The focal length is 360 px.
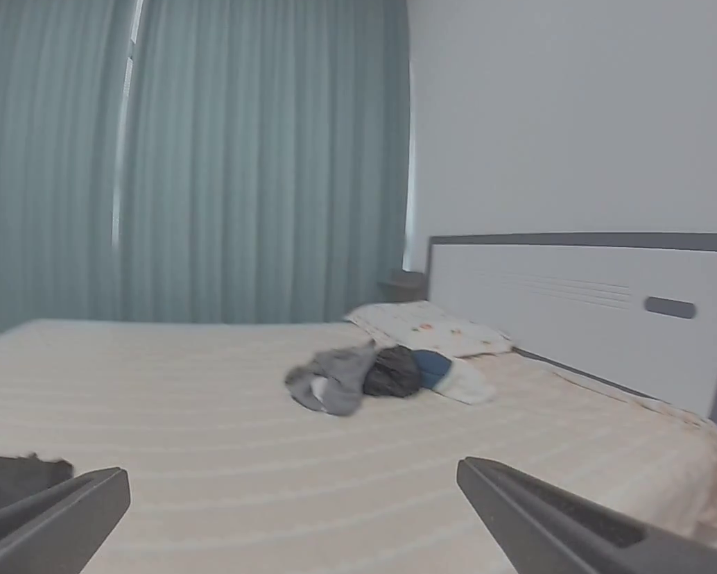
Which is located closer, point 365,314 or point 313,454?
point 313,454

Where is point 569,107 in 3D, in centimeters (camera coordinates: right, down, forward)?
(72.9, -58.7, 108.4)

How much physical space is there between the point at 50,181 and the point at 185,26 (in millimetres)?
1169

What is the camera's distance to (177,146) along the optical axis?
1.68m

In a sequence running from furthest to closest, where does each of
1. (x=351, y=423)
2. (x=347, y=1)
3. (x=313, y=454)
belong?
1. (x=347, y=1)
2. (x=351, y=423)
3. (x=313, y=454)

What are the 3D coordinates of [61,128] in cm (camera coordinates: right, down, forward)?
(-156.3, -88.5, 142.7)

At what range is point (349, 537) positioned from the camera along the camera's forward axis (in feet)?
1.31

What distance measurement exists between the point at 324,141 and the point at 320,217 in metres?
0.44

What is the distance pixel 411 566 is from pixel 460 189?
1620 mm

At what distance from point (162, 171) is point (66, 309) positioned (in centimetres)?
93.9

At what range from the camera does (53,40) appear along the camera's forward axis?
132.4cm

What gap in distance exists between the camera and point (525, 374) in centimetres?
110.0

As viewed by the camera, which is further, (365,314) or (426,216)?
(426,216)

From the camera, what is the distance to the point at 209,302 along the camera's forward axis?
1841 millimetres

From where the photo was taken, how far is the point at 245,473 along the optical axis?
1.657 ft

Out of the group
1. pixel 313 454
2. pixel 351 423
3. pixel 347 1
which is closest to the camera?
pixel 313 454

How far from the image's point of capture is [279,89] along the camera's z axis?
6.058ft

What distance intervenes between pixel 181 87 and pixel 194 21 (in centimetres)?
43.6

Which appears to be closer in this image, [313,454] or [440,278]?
[313,454]

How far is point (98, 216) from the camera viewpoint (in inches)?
61.76

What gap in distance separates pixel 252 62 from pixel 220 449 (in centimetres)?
200.4

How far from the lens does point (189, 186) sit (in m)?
1.74

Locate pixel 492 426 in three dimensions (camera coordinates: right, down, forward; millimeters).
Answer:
(298, 296, 750)
